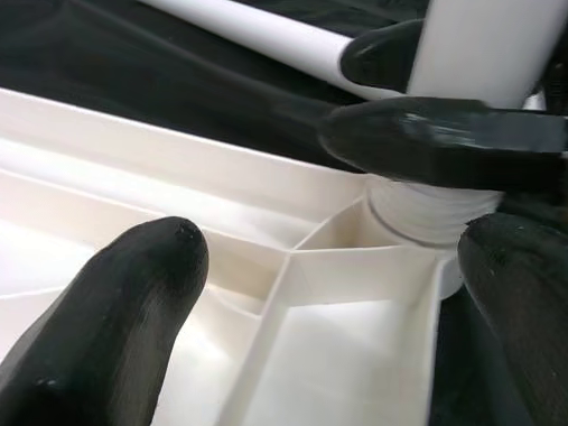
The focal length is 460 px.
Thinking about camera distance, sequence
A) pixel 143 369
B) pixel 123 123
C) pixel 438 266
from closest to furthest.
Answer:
pixel 143 369 → pixel 438 266 → pixel 123 123

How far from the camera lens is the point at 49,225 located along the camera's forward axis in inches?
8.27

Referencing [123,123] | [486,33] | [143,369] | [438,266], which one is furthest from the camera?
[123,123]

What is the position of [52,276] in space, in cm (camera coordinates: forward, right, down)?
(20.5, -10.3, 2.8)

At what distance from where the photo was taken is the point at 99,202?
200 mm

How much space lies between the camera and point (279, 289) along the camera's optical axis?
0.182 meters

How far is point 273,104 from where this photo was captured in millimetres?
321

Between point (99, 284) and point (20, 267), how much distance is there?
0.558 feet

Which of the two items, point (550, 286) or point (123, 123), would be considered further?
point (123, 123)

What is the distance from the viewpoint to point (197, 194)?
23.7 centimetres

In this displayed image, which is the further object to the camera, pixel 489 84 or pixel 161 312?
pixel 489 84

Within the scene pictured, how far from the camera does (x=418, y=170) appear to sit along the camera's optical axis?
125 mm

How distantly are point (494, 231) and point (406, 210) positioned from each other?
0.082m

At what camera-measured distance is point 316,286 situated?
182 mm

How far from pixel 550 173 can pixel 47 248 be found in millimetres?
203

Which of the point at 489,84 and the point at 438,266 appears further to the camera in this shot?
the point at 438,266

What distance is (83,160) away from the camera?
0.818 ft

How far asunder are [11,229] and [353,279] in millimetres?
161

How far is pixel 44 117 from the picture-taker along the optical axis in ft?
0.829

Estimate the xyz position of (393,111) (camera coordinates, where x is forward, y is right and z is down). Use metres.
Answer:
(0.125, 0.030, -0.028)

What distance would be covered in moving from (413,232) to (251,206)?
8.9cm

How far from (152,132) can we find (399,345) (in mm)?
154

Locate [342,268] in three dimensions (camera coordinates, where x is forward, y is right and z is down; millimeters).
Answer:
(179, 23, 22)
